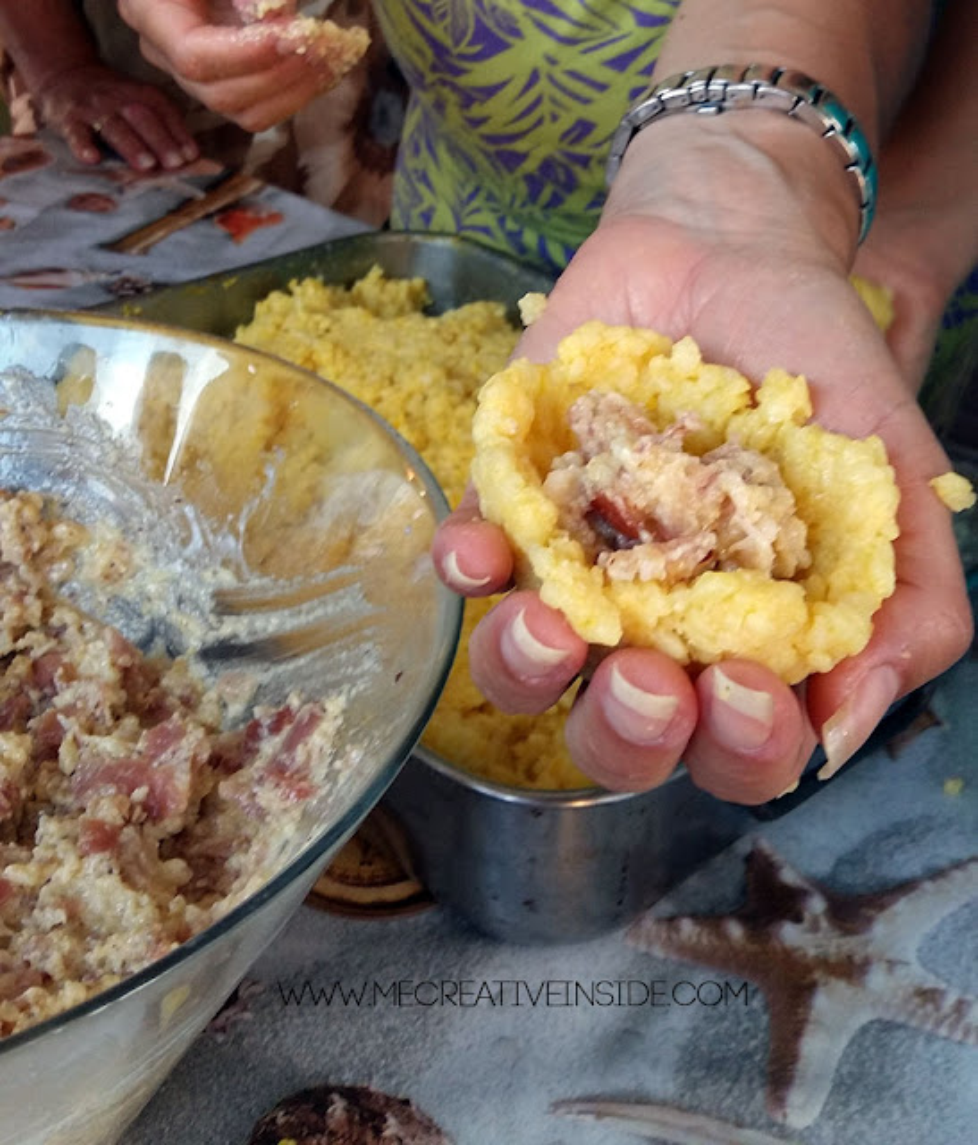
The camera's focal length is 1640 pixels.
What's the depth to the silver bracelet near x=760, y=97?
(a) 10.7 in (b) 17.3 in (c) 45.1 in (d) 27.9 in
b
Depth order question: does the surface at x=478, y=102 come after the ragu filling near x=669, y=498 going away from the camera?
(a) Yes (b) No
a
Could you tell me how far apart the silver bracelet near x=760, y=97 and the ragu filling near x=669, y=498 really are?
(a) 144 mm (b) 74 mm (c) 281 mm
a
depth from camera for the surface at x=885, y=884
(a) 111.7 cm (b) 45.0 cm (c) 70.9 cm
b
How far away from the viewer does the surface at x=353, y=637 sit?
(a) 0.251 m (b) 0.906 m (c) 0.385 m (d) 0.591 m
c
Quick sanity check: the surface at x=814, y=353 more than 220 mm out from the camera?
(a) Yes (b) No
a
